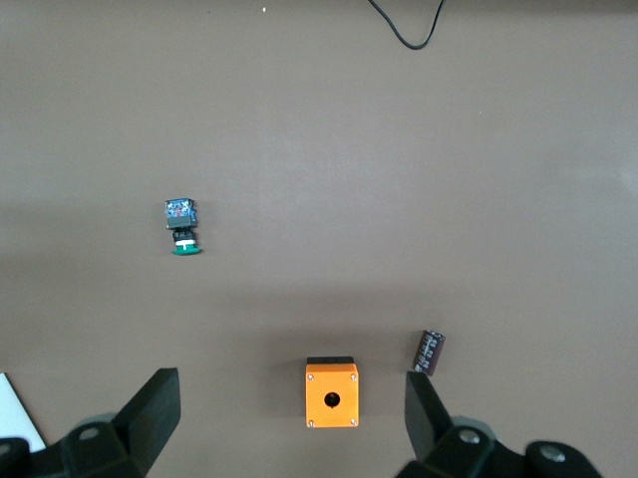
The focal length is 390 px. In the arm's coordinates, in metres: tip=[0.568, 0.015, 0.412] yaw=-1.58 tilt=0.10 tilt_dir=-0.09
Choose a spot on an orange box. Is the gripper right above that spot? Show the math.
Orange box: at (331, 393)
Where the gripper would land: (309, 275)
Error right in the picture ~ 0.030 m
Error up in the picture ~ -0.164 m
Picture right, in the arm's axes = (cos(yaw), sin(yaw)) = (cos(-1.58), sin(-1.58)) = (-0.009, -1.000)
Picture up, in the arm's axes = (-sin(yaw), cos(yaw)) = (1.000, -0.009)
Move = error right * picture right + error up * picture up = 0.030 * (-0.009, -1.000) + (-0.164) * (1.000, -0.009) = (-0.164, -0.029) m
Target = tip + move = (0.568, 0.015) + (-0.164, -0.029) = (0.404, -0.014) m
Distance to move = sqrt((-0.164)**2 + (-0.029)**2) = 0.167 m
Lined up (within 0.02 m)? 0.167 >= 0.02, so no
